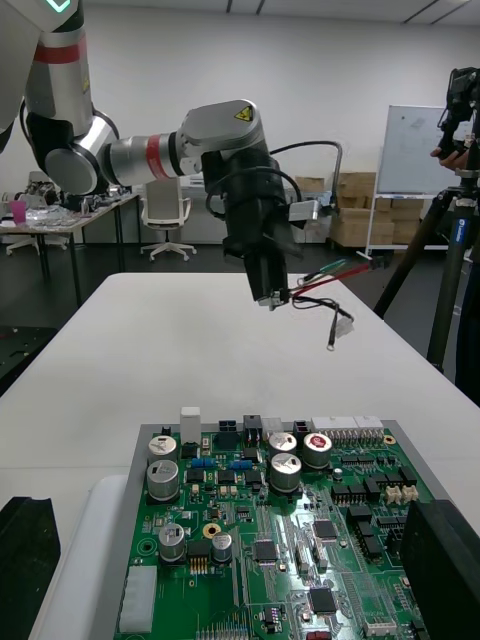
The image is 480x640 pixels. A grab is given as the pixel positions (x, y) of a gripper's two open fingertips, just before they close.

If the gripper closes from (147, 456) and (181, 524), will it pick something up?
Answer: No

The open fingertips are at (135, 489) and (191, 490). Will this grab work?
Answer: Yes

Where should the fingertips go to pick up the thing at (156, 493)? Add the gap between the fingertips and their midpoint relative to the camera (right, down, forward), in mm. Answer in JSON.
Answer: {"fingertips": [[128, 491], [197, 482]], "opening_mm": 39, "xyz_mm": [-41, 96, 227]}

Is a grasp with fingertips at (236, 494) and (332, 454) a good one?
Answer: No

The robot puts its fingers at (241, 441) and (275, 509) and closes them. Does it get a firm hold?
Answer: No

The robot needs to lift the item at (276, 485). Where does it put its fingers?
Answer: [[254, 447], [313, 489]]

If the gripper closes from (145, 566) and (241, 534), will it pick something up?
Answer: No

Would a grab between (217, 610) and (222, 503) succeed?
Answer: Yes

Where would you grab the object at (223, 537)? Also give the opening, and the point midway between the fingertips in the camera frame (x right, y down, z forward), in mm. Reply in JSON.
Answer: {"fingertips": [[148, 539], [244, 559]], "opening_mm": 49, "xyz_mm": [-19, 113, 192]}

